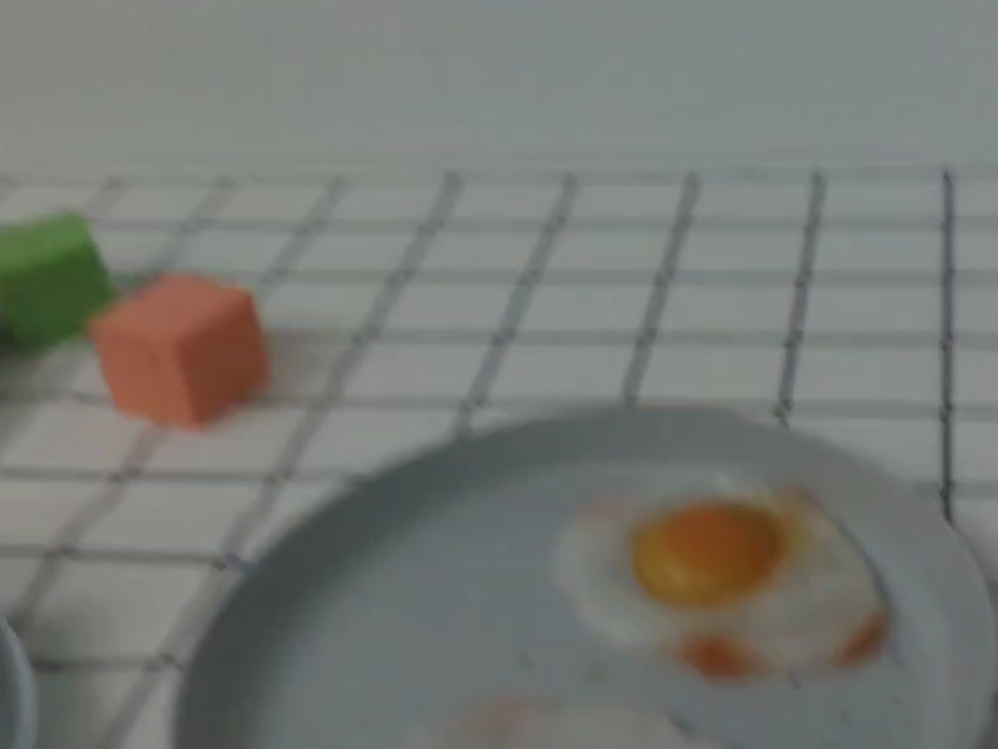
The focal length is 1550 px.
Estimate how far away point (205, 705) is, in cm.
35.7
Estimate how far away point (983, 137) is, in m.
0.583
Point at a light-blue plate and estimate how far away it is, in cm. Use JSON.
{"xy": [397, 618], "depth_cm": 39.1}
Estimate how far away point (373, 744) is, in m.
0.354
